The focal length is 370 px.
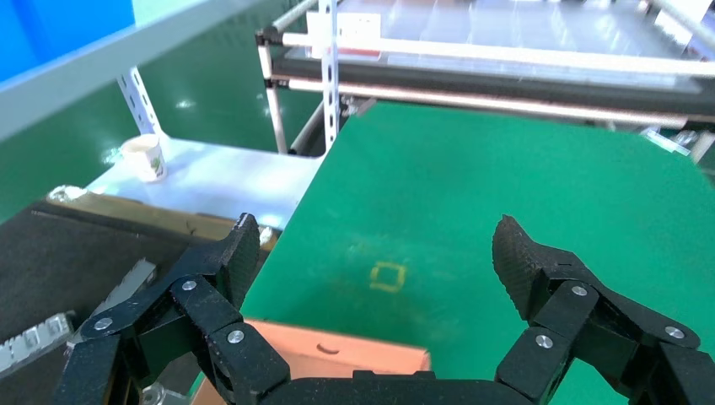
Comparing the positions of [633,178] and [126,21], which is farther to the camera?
[633,178]

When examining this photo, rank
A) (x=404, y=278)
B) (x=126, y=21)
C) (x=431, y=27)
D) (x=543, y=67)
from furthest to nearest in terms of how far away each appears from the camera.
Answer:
(x=431, y=27), (x=543, y=67), (x=404, y=278), (x=126, y=21)

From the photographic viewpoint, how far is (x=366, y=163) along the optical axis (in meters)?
0.593

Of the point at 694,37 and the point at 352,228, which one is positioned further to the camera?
the point at 694,37

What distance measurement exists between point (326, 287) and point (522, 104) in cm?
66.5

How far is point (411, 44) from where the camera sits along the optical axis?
0.827m

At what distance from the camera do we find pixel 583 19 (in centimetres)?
111.5

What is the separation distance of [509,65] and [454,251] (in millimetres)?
630

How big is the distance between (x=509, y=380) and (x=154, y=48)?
28.9 cm

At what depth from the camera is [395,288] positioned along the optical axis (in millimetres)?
419

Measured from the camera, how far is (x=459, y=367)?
0.352 metres

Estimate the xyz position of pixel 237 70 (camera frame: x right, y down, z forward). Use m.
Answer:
(-0.847, -0.956, 2.559)

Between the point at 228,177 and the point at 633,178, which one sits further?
the point at 228,177

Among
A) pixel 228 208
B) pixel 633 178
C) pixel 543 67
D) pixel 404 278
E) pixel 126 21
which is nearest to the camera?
pixel 126 21

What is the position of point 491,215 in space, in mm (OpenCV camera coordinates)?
(183, 12, 505)

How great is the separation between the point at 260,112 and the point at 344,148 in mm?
1948

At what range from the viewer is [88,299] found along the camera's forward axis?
51.5 centimetres

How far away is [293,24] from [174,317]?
1.142 meters

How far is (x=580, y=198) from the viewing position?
52.7 cm

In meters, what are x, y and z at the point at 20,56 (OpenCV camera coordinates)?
(-0.172, -0.077, 0.186)

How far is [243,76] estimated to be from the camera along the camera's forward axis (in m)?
2.560

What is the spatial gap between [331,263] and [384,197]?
13.9 centimetres

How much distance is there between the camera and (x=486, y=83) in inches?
33.39
